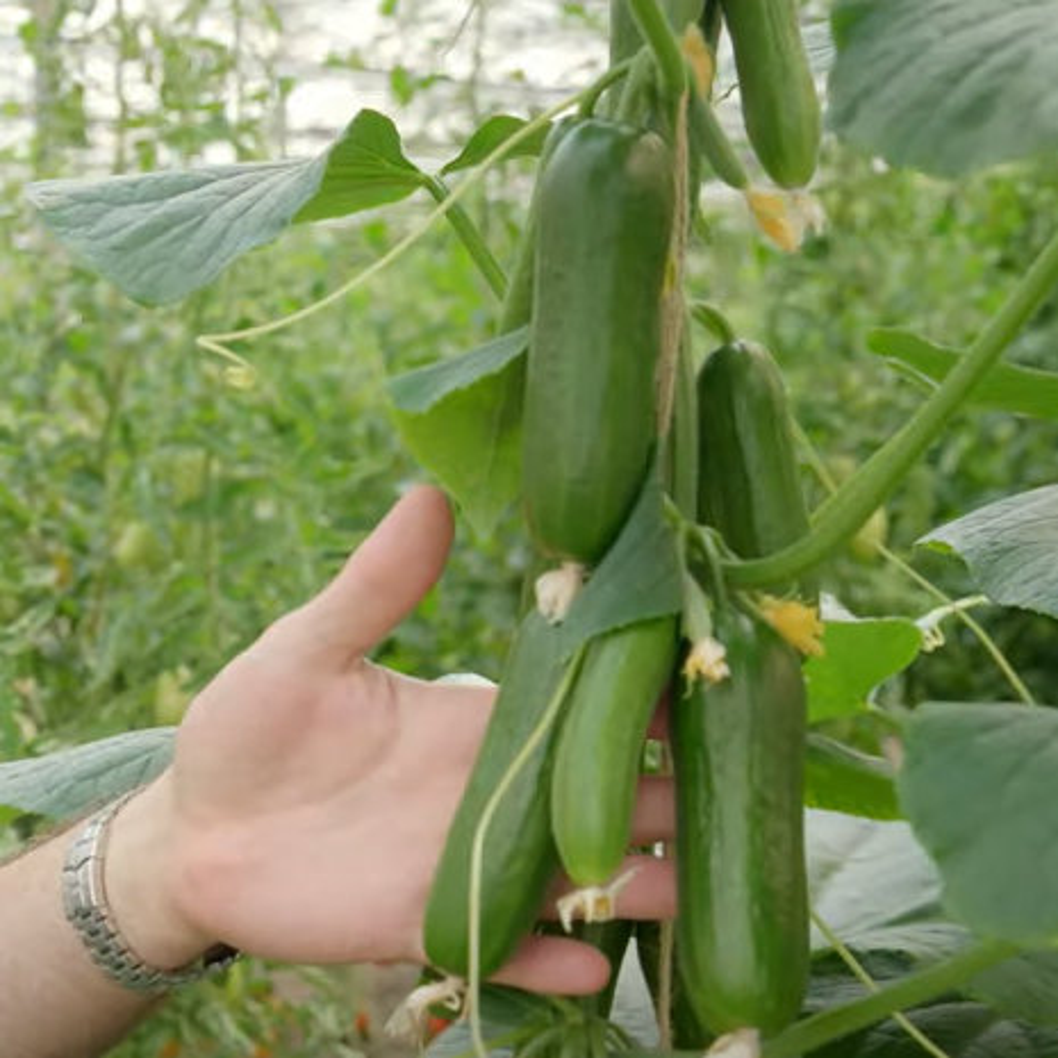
Looking through the camera, the wristwatch is about 1150 mm away.
The distance from point 383,822 to the cucumber at pixel 592,335 is 210 mm.
The distance between the lens and the cucumber at pixel 592,335 is 923 mm.
The distance from the camera to point 624,469 comes out to 928 mm.
Judging by eye, point 383,822 is 1041 mm from the camera.
Going straight from point 624,469 to the wristwatch at pixel 103,922 covers 337 mm.
The Euclidean distance from point 240,890 to point 565,315 measures 258 mm.
